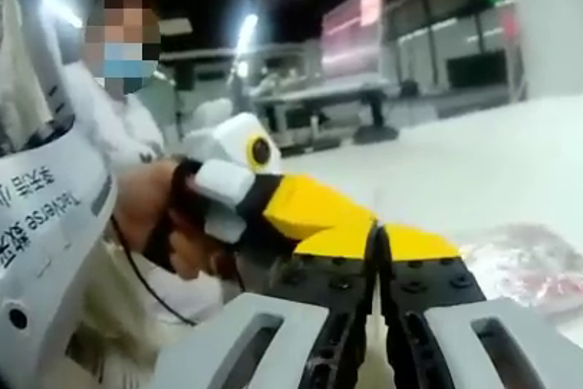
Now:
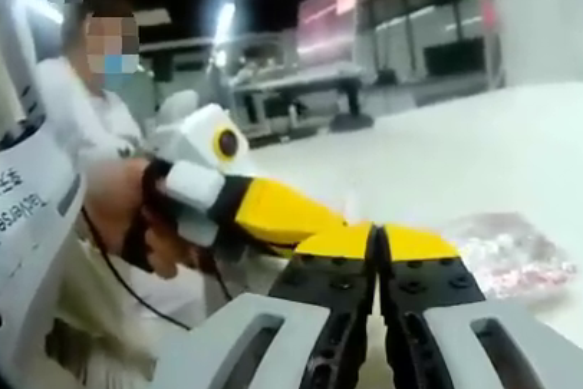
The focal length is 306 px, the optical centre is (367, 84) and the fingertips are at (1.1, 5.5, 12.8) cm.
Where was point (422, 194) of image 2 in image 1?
[448, 205]
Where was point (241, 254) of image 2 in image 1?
[273, 262]
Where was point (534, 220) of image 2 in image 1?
[562, 231]
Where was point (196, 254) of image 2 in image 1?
[215, 262]
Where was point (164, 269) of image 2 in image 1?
[185, 270]
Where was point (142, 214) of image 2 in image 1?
[169, 215]
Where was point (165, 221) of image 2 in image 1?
[191, 222]
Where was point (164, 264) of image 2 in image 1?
[186, 266]
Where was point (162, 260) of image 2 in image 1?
[184, 262]
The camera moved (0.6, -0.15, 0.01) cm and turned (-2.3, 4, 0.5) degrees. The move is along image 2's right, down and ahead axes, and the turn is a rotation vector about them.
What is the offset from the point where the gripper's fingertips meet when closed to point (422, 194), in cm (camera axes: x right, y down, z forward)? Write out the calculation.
Match in image 1: (448, 205)
Lens distortion: too large to triangulate
Depth by eye ≈ 26.0 cm
Right of the camera ≈ 5.0 cm
Down from the camera ≈ 9.9 cm
Offset = (right, down, depth) − fingertips = (5.0, 9.9, 26.0) − (1.1, 5.5, 12.8) = (3.9, 4.4, 13.2) cm
Would closing now pinch that exact spot? no
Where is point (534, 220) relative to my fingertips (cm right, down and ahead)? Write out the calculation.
Match in image 1: (562, 231)
Lens distortion: too large to triangulate
Depth by eye ≈ 17.3 cm
Right of the camera ≈ 11.5 cm
Down from the camera ≈ 9.3 cm
Offset = (right, down, depth) − fingertips = (11.5, 9.3, 17.3) − (1.1, 5.5, 12.8) = (10.4, 3.8, 4.5) cm
Would closing now pinch that exact spot? no
